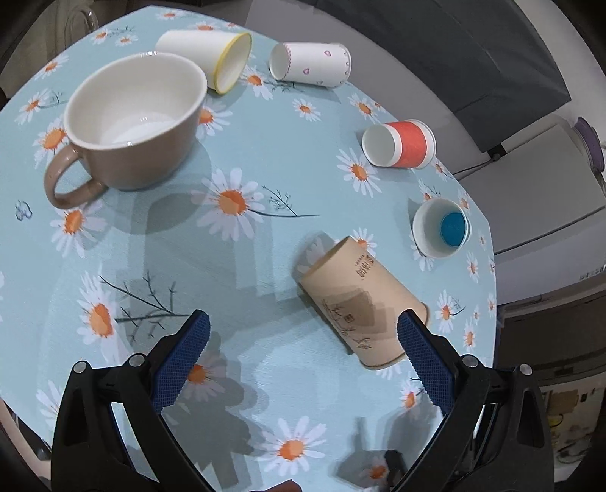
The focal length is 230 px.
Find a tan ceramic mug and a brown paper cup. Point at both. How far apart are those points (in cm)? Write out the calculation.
Tan ceramic mug: at (131, 118), depth ~ 13.2 cm
Brown paper cup: at (360, 298), depth ~ 14.5 cm
Offset across the image ~ 22.7 cm
Depth offset = 14.5 - 13.2 = 1.3 cm
Total distance = sqrt(offset across the image**2 + depth offset**2) = sqrt(22.7**2 + 1.3**2) = 22.7 cm
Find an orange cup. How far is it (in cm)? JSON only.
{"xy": [398, 144], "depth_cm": 23.5}
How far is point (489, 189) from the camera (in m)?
0.763
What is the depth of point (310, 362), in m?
0.169
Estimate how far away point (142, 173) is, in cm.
11.6
